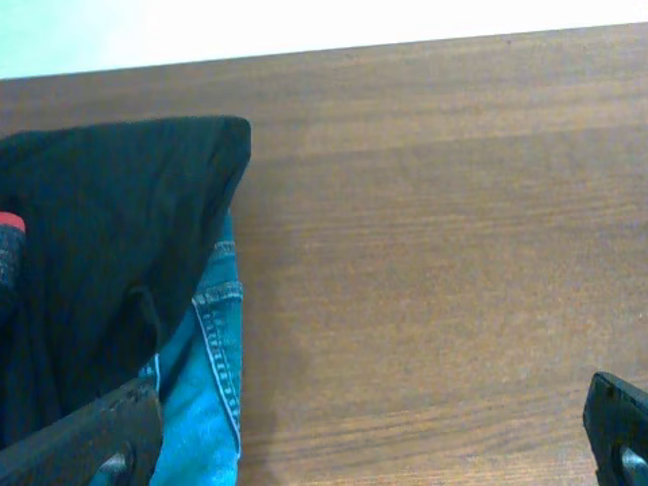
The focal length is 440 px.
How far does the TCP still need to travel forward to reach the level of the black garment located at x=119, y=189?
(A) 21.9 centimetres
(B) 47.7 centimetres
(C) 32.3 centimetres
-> (A) 21.9 centimetres
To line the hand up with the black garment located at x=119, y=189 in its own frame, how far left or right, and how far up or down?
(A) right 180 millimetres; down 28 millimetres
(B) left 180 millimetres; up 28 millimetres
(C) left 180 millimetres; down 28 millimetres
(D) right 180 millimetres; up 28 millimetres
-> (C) left 180 millimetres; down 28 millimetres
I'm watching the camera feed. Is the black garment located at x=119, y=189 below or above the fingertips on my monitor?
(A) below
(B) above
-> (B) above
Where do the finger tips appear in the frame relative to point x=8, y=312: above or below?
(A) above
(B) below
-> (B) below
